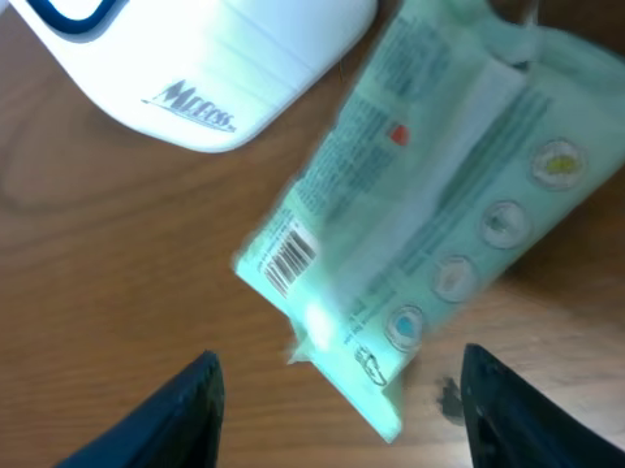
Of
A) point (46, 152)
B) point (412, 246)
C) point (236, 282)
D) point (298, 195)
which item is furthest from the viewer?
point (46, 152)

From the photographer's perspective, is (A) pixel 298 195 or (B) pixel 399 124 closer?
(B) pixel 399 124

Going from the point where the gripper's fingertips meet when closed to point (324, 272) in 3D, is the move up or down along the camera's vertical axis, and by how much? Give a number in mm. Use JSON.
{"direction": "up", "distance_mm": 22}

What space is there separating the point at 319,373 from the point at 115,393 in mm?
126

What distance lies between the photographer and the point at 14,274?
268 millimetres

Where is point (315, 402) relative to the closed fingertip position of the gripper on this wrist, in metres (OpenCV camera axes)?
(-0.003, 0.032, 0.073)

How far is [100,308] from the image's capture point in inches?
9.03

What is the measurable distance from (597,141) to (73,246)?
0.807ft

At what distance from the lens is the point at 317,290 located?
0.453 feet

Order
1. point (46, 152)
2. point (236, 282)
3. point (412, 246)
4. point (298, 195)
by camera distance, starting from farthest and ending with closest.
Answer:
point (46, 152) → point (236, 282) → point (298, 195) → point (412, 246)

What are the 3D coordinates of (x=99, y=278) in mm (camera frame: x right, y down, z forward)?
(-112, 24, 229)

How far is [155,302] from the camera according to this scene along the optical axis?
20.9cm

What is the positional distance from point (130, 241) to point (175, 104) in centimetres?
10.1

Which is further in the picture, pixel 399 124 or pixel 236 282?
pixel 236 282

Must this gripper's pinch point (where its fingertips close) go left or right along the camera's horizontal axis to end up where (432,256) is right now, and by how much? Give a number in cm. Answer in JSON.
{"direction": "right", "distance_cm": 2.9}

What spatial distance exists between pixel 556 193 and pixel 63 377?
0.877ft

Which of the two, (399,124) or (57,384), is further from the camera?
(57,384)

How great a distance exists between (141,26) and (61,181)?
157mm

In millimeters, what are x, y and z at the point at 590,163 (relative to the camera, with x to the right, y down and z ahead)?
(67, -17, 97)

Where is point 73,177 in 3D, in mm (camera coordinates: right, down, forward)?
(-130, -31, 237)

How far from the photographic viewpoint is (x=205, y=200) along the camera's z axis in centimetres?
19.1

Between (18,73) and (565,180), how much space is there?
297 mm

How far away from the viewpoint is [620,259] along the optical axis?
11.6 centimetres

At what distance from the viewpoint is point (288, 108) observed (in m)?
0.169

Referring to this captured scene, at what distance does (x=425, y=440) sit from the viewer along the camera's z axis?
0.146 m

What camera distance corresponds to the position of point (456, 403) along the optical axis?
0.141 meters

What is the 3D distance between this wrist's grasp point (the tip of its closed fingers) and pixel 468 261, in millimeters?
49
